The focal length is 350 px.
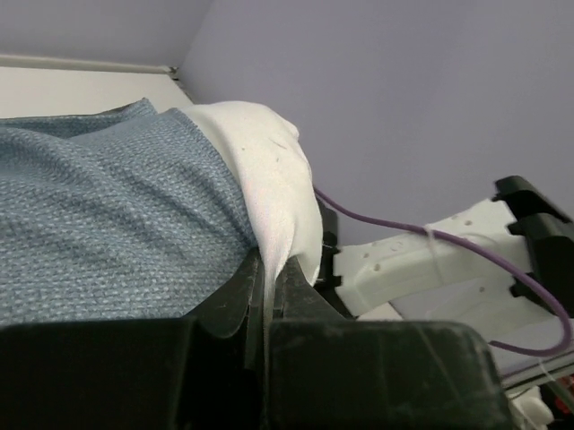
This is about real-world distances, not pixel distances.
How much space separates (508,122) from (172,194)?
641mm

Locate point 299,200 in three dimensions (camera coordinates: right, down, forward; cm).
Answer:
(0.4, -0.9, 15.2)

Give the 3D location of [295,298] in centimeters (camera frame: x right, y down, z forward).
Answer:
(0.2, 2.1, 9.2)

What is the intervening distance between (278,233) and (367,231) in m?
0.669

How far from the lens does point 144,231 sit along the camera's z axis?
0.122 metres

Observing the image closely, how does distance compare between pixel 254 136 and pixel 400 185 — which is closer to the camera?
pixel 254 136

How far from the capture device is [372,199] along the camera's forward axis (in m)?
0.751

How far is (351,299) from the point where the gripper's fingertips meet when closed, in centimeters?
23.5

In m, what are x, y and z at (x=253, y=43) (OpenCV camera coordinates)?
(-0.080, -0.392, 0.772)

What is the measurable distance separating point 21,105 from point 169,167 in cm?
55.1

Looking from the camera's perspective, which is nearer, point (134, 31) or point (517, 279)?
point (517, 279)

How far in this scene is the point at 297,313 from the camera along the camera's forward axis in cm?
8.2

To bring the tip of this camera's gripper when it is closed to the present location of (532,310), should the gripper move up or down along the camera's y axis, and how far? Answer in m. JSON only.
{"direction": "down", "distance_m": 0.073}

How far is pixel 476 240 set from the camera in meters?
0.312

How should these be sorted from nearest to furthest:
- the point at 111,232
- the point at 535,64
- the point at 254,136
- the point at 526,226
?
the point at 111,232, the point at 254,136, the point at 526,226, the point at 535,64

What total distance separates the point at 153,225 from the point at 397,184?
25.79 inches

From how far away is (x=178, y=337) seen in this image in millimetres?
39

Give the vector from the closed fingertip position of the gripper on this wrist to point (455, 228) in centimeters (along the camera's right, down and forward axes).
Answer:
(16.2, -0.8, 17.9)

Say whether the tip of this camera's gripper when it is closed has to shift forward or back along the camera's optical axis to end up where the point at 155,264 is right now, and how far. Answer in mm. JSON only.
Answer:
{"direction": "back", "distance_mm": 29}

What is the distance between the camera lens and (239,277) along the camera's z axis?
0.111m

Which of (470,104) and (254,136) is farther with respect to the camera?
(470,104)

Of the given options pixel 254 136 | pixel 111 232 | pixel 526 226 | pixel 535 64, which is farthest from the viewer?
pixel 535 64

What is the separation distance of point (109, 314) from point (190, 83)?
2.870 feet

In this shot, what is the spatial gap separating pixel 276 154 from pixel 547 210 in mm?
292

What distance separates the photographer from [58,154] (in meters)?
0.120

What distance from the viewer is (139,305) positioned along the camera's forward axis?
0.114 metres

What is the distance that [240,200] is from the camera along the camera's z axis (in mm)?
139
